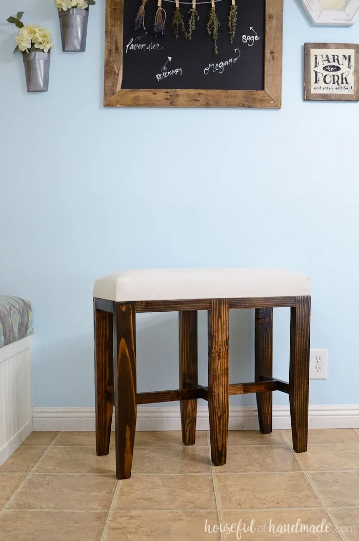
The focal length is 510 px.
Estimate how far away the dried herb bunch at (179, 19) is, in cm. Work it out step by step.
Edges: (177, 0), (185, 38)
Actual size ≈ 15.0 cm
Size in the image = √((185 − 177)² + (38 − 0)²) = 39 px
Depth = focal length × actual size / size in the image = 510 × 15.0 / 39 = 196.2 cm
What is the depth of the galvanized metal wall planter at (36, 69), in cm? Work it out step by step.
Edges: (35, 51), (35, 92)
Actual size ≈ 15.9 cm
Size in the image = 92 − 51 = 41 px
Depth = focal length × actual size / size in the image = 510 × 15.9 / 41 = 197.8 cm
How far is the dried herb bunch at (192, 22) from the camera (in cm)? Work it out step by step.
Edges: (195, 0), (190, 39)
Actual size ≈ 15.2 cm
Size in the image = √((195 − 190)² + (39 − 0)²) = 39 px
Depth = focal length × actual size / size in the image = 510 × 15.2 / 39 = 198.8 cm
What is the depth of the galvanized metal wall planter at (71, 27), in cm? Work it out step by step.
Edges: (73, 8), (73, 52)
Actual size ≈ 16.7 cm
Size in the image = 52 − 8 = 44 px
Depth = focal length × actual size / size in the image = 510 × 16.7 / 44 = 193.6 cm
